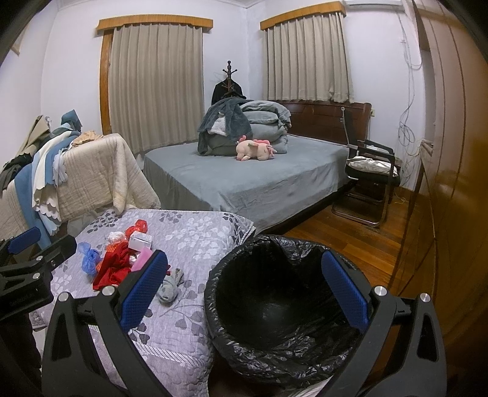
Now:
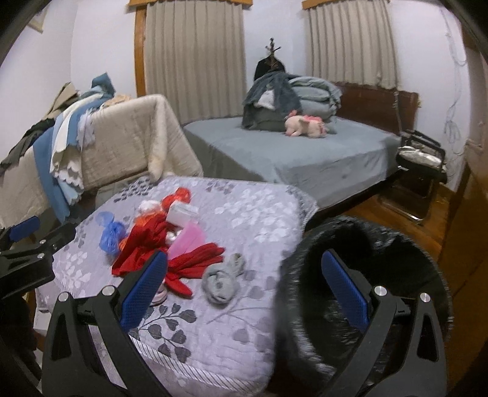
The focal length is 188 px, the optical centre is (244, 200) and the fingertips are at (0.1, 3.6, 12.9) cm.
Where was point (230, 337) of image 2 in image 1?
[174, 325]
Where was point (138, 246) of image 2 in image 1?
[110, 267]
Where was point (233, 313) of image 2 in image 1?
[175, 309]
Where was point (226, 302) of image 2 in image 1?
[170, 301]
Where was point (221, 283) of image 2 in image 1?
[165, 288]
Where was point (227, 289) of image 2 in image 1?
[169, 291]
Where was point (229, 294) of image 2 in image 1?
[170, 295]
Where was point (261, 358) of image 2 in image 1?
[196, 340]
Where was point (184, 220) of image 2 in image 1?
[141, 246]
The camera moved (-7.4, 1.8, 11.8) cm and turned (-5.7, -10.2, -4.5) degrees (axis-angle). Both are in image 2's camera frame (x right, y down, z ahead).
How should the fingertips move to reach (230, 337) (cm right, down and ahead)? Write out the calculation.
Match in image 1: (174, 325)
Lens distortion: too large to triangulate
Estimated depth ~ 18.7 cm
Right of the camera ~ -1.8 cm
Down from the camera ~ 17.1 cm
Offset = (right, down, depth) - fingertips = (-1.8, 17.1, 18.7) - (0.1, 3.6, 12.9) = (-1.9, 13.5, 5.8) cm
Between the fingers? no
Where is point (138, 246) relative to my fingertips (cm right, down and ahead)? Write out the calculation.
Match in image 1: (110, 267)
Lens distortion: too large to triangulate
Estimated depth ~ 27.3 cm
Right of the camera ~ -18.0 cm
Down from the camera ~ 7.9 cm
Offset = (right, down, depth) - fingertips = (-18.0, 7.9, 27.3) - (0.1, 3.6, 12.9) = (-18.1, 4.3, 14.4) cm
Between the fingers? no
